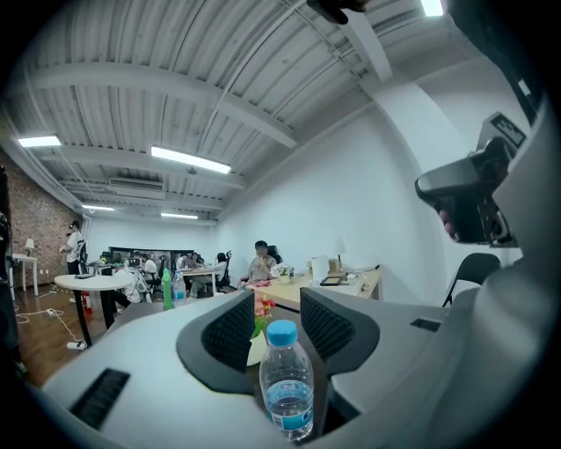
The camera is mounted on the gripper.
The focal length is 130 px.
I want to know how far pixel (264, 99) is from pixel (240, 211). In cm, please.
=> Estimated: 271.4 cm.
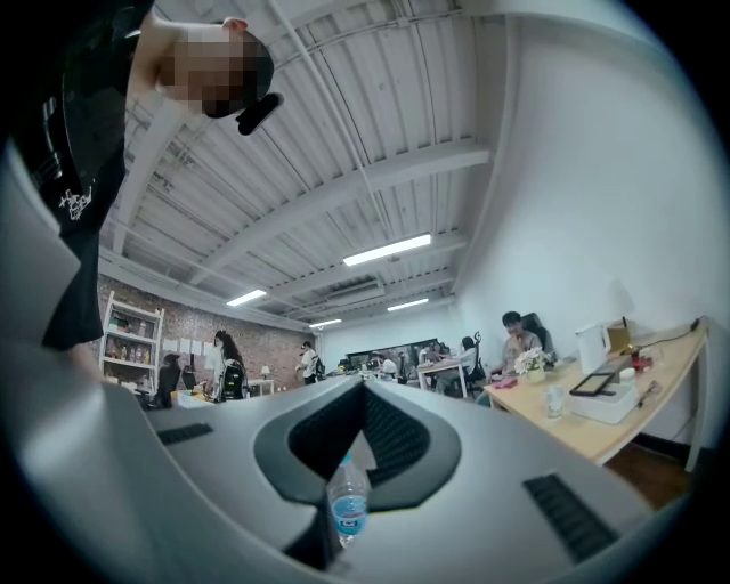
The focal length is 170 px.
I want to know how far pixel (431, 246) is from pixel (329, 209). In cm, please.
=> Estimated: 203.7 cm.
